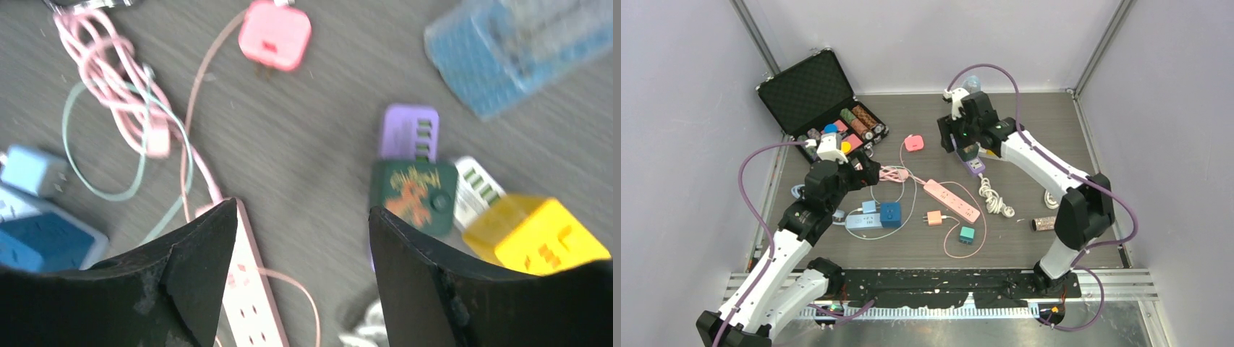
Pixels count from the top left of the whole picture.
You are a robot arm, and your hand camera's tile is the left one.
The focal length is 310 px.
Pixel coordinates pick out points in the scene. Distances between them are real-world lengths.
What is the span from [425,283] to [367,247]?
9.77 inches

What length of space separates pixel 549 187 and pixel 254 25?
0.333 meters

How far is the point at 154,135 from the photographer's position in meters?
0.284

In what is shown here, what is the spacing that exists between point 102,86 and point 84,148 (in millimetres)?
78

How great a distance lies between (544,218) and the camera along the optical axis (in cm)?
22.0

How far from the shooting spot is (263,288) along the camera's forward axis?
0.301 metres

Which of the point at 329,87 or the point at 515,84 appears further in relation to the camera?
the point at 329,87

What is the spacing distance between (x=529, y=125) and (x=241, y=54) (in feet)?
0.980

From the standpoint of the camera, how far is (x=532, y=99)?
306 mm

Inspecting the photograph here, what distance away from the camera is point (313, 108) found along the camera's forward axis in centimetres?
32.1

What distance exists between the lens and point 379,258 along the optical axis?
127 millimetres

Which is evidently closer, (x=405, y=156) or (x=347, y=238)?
(x=405, y=156)

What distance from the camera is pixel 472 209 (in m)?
0.282

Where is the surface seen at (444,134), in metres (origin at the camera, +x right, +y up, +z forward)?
(0.137, 0.040, 0.313)

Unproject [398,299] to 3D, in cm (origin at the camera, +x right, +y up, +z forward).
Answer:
(2.9, -4.1, 10.1)

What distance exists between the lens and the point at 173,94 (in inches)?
12.99
